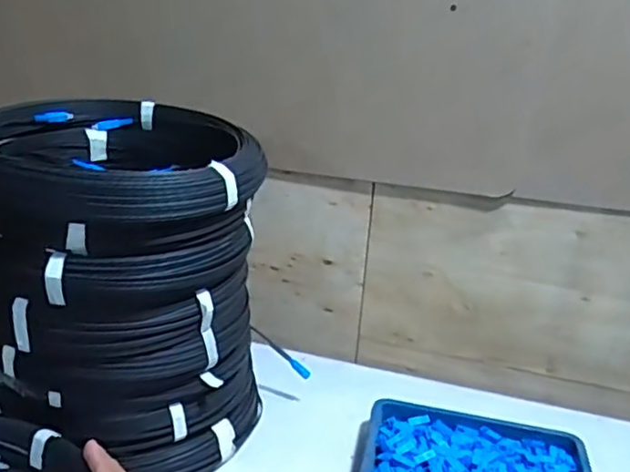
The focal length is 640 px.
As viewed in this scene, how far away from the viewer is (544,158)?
0.892 meters

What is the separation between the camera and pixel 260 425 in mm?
772

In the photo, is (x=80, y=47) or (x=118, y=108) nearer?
(x=118, y=108)

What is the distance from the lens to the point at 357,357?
104.7cm

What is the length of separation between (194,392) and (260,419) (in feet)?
0.503

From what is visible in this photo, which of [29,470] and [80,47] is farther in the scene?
[80,47]

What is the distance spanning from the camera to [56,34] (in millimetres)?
992

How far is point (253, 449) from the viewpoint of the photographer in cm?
73.4

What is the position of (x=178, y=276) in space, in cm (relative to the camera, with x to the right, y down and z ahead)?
(-12.8, 3.8, 59.1)

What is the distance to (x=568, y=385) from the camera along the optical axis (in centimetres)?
97.6

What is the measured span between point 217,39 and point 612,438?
76.6 cm

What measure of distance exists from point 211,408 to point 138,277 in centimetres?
18.5

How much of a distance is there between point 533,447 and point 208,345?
386 millimetres

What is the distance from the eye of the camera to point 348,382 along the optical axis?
34.63 inches

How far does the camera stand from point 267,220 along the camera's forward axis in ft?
3.360

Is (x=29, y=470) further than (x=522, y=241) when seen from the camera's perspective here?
No

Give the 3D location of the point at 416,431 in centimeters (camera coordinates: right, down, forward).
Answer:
(11.7, 22.7, 74.7)

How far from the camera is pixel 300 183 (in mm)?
985

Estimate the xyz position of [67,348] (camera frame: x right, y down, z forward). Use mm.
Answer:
(-227, 103, 576)

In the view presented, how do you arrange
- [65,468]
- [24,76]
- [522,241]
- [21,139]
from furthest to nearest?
[24,76]
[522,241]
[21,139]
[65,468]

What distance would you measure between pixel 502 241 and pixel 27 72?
79.8 cm

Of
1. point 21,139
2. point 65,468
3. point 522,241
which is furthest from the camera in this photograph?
point 522,241

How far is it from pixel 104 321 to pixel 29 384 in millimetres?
108
